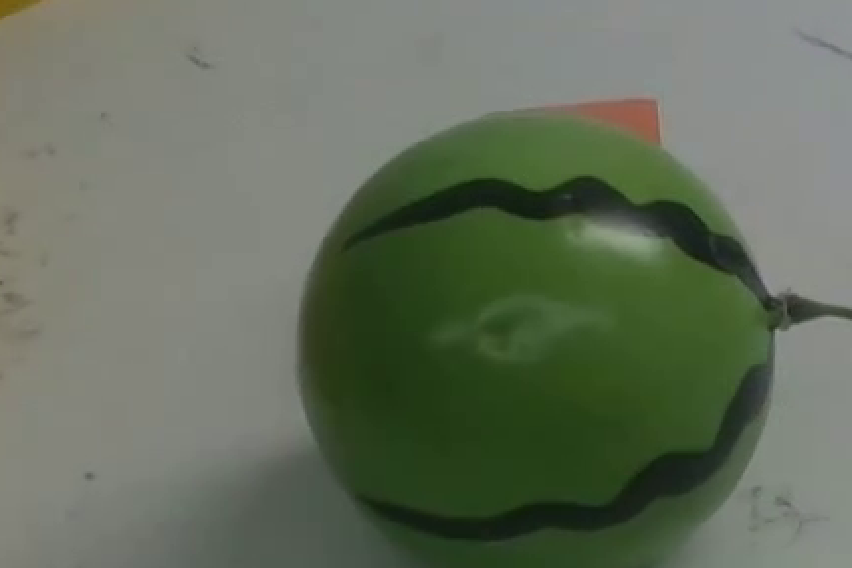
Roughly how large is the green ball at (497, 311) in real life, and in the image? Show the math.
True span ≈ 7.2 cm
Edge pixels: (367, 181), (704, 518)
Apparent span = sqrt((704 - 367)^2 + (518 - 181)^2) = 477 px
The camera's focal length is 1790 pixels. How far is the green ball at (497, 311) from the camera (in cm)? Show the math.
Distance = focal length * true span / apparent span = 1790 * 7.2 / 477 = 27.0 cm
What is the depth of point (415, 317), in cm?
25.7
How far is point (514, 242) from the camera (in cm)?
25.5
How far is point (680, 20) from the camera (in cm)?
43.9
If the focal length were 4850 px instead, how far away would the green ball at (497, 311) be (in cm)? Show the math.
Distance = focal length * true span / apparent span = 4850 * 7.2 / 477 = 73.2 cm
